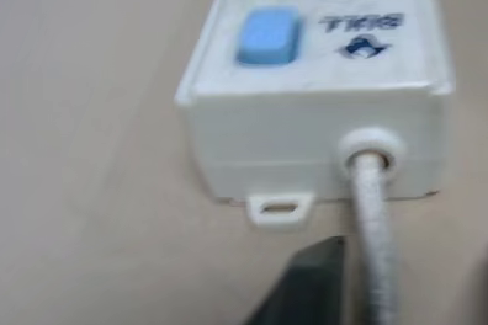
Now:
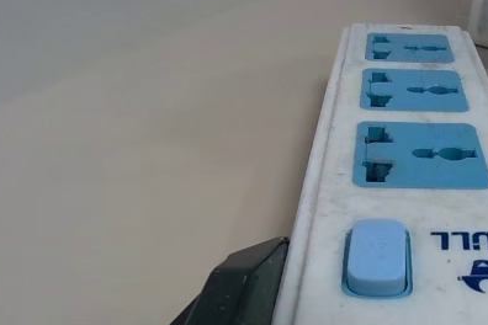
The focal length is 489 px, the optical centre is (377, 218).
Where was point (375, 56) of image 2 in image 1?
out of view
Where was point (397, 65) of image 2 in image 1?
out of view
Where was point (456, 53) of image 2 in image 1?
out of view
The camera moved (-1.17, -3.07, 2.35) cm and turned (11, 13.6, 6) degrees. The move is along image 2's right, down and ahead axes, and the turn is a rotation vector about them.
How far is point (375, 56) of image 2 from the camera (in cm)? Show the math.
In image 1: out of view, so can't triangulate
Estimated depth ~ 18.5 cm
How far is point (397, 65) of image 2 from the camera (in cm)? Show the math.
In image 1: out of view, so can't triangulate
Estimated depth ~ 17.5 cm
